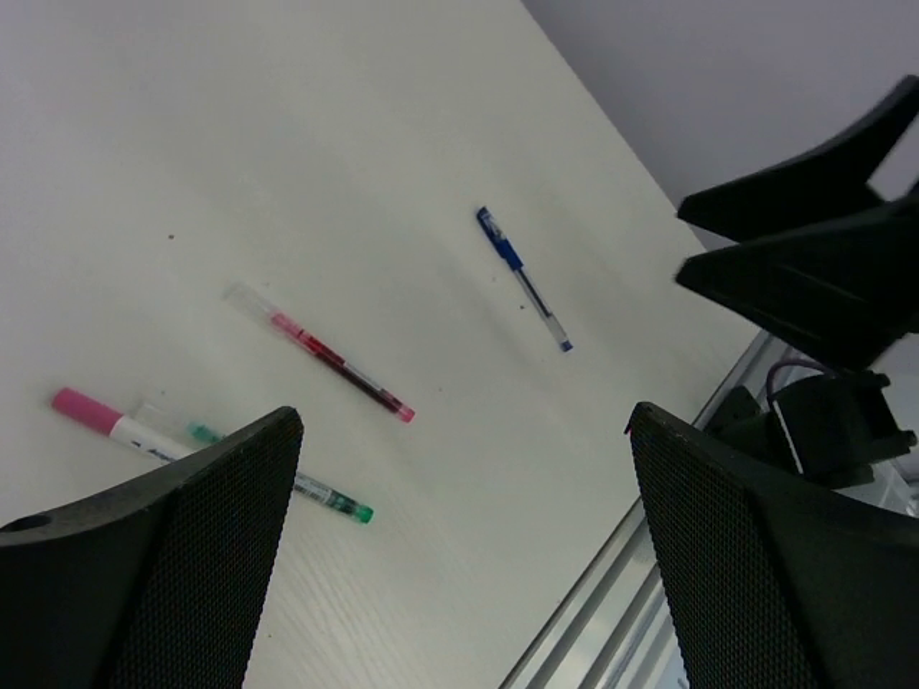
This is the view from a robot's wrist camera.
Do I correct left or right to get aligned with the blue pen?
right

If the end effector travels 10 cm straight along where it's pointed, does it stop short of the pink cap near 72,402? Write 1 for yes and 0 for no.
0

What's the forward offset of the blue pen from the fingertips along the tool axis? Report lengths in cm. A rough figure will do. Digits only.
31

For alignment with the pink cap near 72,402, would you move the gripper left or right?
left

